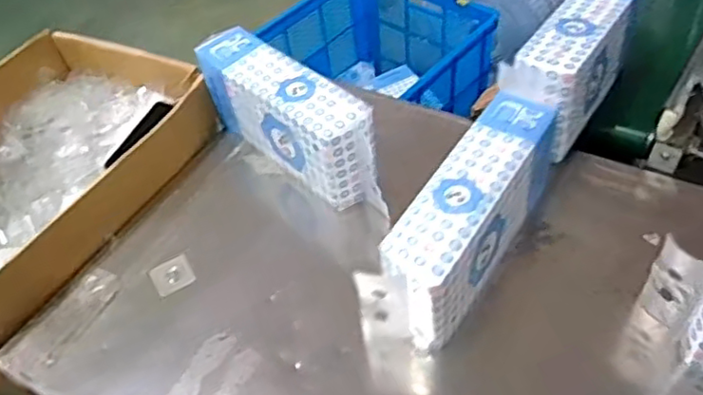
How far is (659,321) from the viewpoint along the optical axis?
0.836 m

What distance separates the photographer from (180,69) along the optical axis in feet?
3.945

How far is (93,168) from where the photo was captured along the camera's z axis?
114.0cm

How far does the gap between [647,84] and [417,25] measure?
980mm

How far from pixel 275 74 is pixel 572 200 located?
515 mm

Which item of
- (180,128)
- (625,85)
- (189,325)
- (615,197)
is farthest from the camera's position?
(625,85)

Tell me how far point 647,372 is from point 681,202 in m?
0.268

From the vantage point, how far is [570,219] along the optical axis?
3.202 ft

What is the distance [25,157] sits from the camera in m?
1.192

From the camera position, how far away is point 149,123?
1124 millimetres

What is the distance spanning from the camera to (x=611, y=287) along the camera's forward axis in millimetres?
944

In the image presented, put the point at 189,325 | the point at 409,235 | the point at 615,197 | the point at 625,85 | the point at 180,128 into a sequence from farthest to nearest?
the point at 625,85
the point at 180,128
the point at 615,197
the point at 189,325
the point at 409,235

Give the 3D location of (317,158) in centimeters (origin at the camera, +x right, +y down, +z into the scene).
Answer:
(-5.1, -5.9, 94.1)

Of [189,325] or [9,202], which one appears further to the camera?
[9,202]

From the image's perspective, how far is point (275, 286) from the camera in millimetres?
934

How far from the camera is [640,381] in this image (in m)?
0.921

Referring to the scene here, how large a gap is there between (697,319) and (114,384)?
2.424 ft

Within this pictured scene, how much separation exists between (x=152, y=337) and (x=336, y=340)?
0.866ft

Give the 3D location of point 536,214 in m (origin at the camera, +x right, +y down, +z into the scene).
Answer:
(0.287, 0.026, 0.973)

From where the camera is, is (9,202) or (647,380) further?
(9,202)

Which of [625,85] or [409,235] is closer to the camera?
[409,235]

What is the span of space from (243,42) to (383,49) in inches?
64.86

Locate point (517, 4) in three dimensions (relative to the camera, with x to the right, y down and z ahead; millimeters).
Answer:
(633, -738, 2389)
